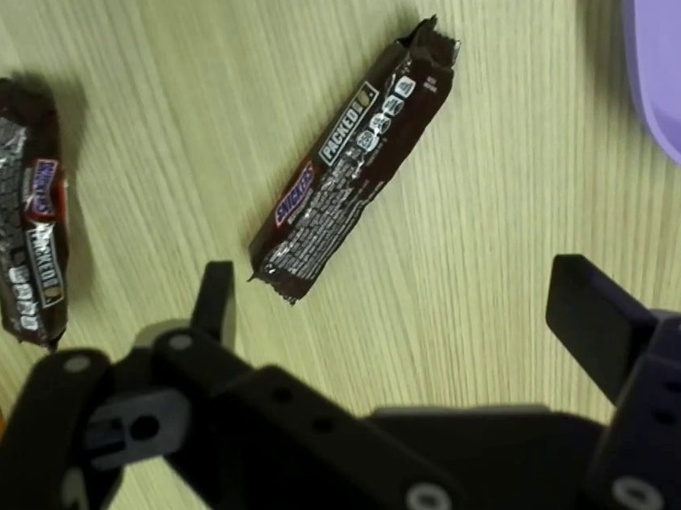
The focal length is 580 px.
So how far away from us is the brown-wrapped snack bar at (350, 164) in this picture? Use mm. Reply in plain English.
Estimated at 245 millimeters.
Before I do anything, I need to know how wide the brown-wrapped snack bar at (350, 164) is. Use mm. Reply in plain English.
Around 35 millimeters across.
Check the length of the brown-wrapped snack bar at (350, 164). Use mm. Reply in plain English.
Approximately 133 millimeters.
